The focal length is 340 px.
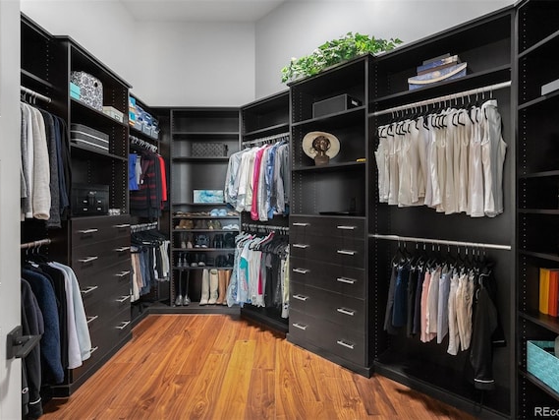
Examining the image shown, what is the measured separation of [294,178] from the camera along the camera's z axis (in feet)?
10.2

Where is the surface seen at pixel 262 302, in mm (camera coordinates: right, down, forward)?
(-164, 910, 3376)

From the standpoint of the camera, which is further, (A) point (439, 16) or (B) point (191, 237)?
(B) point (191, 237)

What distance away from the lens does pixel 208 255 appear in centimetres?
411

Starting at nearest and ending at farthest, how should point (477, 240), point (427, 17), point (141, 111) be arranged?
point (477, 240)
point (427, 17)
point (141, 111)

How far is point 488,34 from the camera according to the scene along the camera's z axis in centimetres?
210

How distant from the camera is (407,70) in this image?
260 cm

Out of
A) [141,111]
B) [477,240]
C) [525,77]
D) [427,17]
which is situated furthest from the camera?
[141,111]

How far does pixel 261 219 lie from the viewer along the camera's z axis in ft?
11.0

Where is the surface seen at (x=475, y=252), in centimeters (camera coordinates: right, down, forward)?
(130, 28, 225)

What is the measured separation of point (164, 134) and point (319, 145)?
2.06 meters

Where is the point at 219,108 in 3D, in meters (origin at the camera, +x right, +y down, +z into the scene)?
(-0.66, -1.12, 3.81)

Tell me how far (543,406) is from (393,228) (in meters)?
1.34

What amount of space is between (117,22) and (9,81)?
3579 mm

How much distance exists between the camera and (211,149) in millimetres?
4034

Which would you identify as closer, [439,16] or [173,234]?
[439,16]

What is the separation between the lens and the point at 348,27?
3.22 meters

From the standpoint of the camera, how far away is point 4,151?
797 millimetres

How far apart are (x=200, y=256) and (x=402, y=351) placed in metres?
2.45

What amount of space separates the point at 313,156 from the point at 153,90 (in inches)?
94.1

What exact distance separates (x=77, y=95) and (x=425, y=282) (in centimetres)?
266

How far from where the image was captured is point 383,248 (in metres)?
2.59
